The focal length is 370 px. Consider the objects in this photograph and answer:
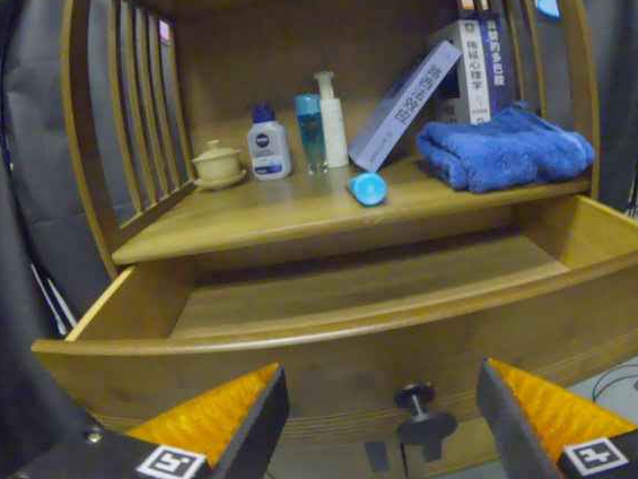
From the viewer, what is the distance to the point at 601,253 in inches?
11.93

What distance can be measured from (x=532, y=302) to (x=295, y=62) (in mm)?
615

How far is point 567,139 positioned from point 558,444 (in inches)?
14.57

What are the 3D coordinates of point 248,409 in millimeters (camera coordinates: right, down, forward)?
(-26, 66, 112)

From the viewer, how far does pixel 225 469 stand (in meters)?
0.077

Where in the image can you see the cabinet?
(98, 138)

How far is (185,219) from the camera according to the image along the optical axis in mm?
443

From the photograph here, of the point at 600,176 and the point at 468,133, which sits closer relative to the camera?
the point at 468,133

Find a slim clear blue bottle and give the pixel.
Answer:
(309,132)

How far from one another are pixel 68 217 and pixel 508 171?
0.785 meters

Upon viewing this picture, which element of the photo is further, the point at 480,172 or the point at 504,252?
the point at 504,252

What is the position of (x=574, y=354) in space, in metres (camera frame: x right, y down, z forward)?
(0.170, 0.094, 0.198)

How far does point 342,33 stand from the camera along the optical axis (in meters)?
0.582

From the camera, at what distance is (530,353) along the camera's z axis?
0.192 m

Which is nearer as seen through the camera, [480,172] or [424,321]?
[424,321]

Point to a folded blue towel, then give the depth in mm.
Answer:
(504, 149), 325 mm

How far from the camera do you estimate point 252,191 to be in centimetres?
53.7

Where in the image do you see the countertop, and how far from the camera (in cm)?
(239, 234), 35.3 cm

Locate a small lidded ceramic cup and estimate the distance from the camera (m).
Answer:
[217,163], 0.571 m

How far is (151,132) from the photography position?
493 millimetres

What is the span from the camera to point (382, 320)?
0.179m

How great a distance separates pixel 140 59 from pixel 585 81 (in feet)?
1.974

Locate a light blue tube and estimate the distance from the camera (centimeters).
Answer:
[367, 188], 35.5 centimeters
